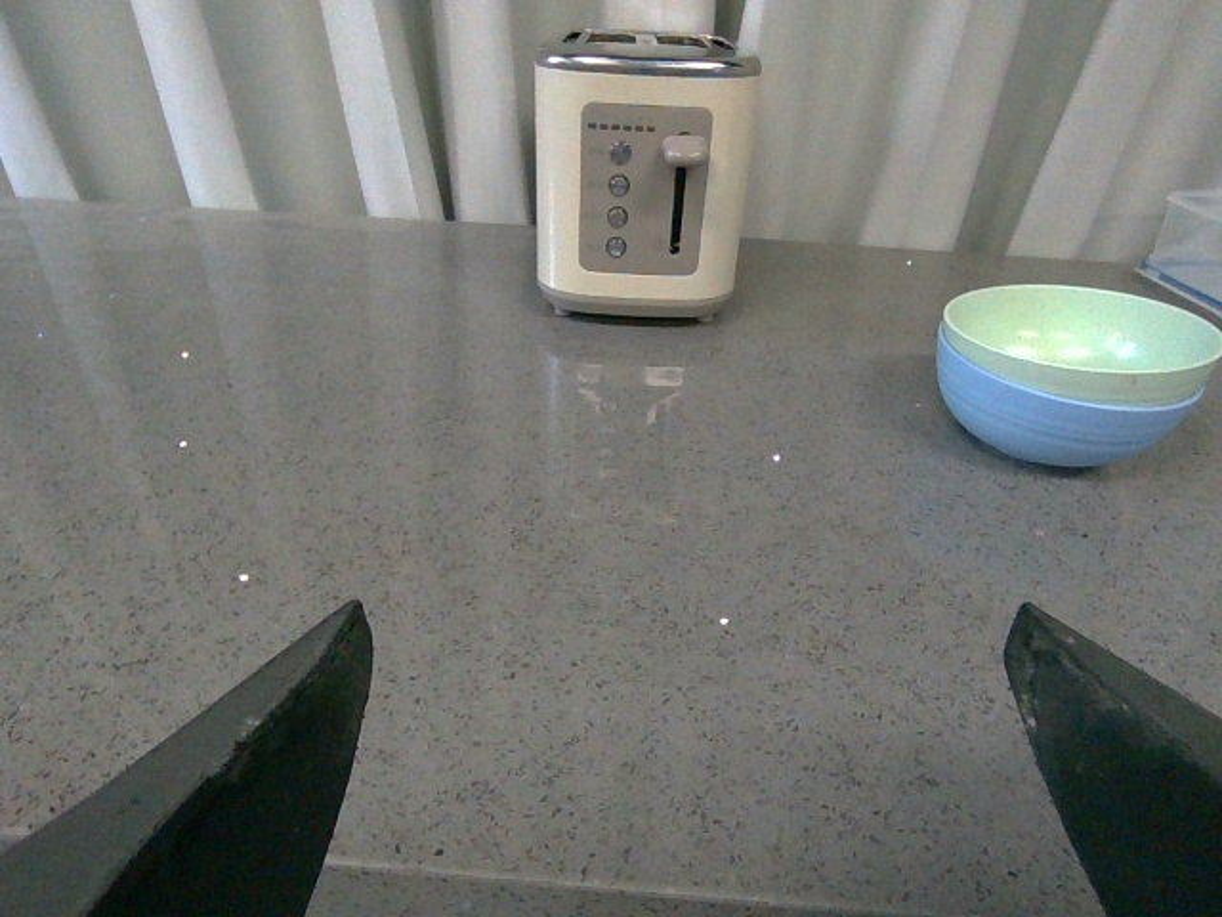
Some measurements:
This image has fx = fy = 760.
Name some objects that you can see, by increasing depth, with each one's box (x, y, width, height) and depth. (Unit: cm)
1. blue bowl: [938, 327, 265, 141], 38.9 cm
2. light green bowl: [943, 285, 279, 122], 45.6 cm
3. cream toaster: [535, 31, 225, 286], 48.9 cm
4. clear plastic container: [1140, 189, 82, 122], 68.7 cm
5. white curtain: [0, 0, 1222, 262], 71.4 cm

